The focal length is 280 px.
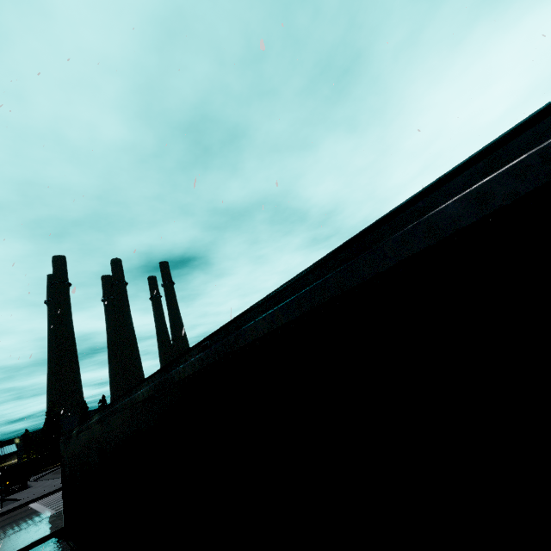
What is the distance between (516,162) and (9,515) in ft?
127

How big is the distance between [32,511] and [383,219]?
33296mm

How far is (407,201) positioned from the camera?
1.18 m

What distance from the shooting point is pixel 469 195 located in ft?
3.36

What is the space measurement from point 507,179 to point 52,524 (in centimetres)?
2186

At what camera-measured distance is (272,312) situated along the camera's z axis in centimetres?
179

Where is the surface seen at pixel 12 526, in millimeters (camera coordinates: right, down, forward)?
(-17527, 16724, 18359)

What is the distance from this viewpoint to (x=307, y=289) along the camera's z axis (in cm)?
158

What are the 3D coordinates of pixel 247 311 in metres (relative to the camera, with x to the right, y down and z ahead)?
(-0.20, 0.26, 1.99)

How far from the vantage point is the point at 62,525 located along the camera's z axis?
13.0m

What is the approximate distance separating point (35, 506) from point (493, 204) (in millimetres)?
36171

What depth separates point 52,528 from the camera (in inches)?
520

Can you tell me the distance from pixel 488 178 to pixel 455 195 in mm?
128

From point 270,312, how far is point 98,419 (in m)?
5.34

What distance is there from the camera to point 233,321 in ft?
7.04

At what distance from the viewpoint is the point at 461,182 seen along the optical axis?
42.7 inches

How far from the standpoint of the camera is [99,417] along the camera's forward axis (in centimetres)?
514

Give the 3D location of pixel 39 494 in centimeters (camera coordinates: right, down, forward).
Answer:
(-2403, 2228, 2802)
